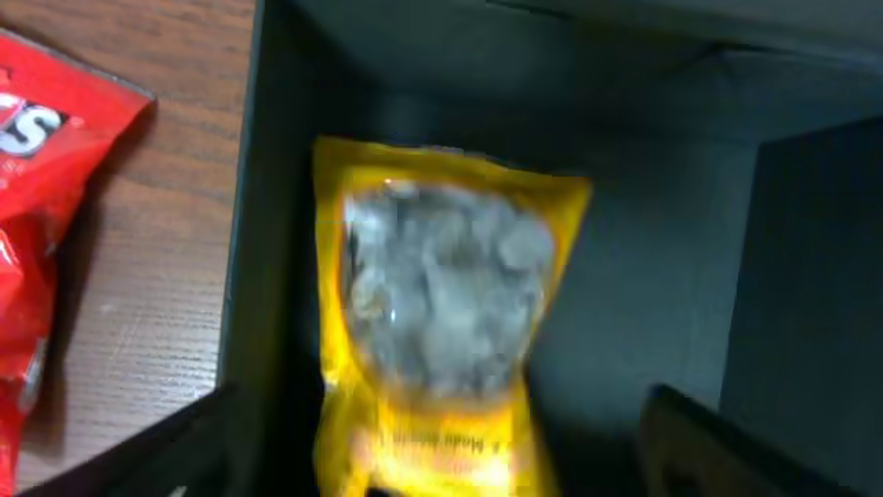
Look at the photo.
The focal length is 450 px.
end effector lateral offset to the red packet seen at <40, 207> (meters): left: 0.142
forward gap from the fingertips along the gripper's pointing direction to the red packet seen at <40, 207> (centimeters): 7.5
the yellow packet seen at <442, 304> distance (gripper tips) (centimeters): 5.9
